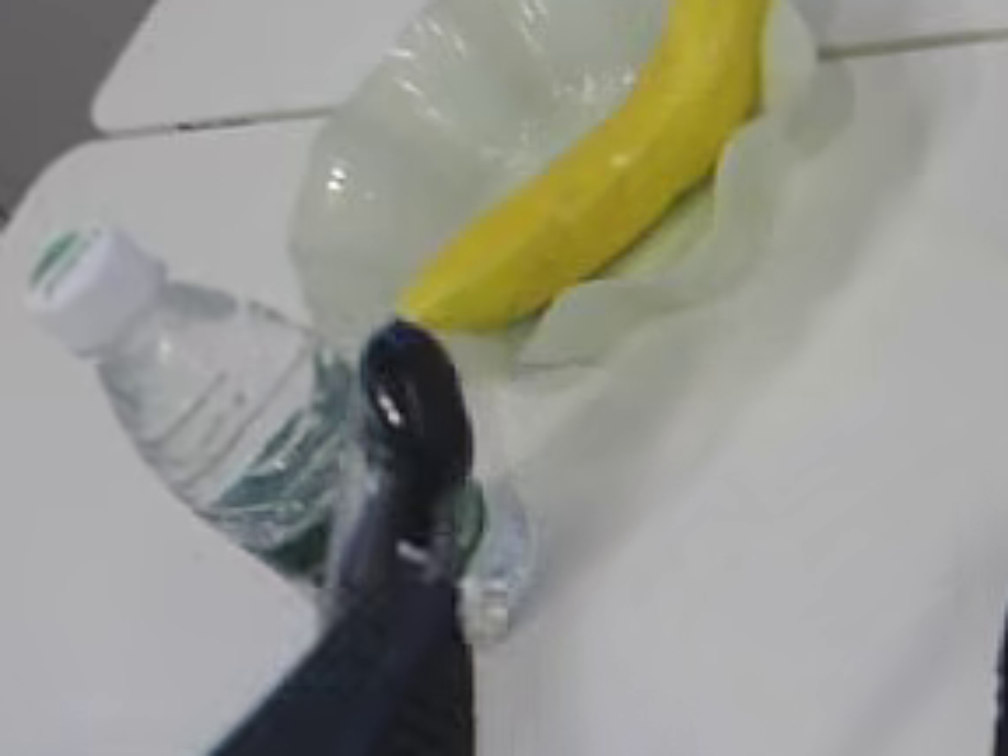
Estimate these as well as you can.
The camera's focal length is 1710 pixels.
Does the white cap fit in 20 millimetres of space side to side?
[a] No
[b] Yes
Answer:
a
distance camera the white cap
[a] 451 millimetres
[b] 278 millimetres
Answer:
a
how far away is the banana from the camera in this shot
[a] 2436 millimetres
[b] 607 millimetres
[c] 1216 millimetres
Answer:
b
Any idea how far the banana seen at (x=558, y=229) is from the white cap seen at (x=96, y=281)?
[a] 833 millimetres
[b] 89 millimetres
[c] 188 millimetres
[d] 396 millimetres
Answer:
c
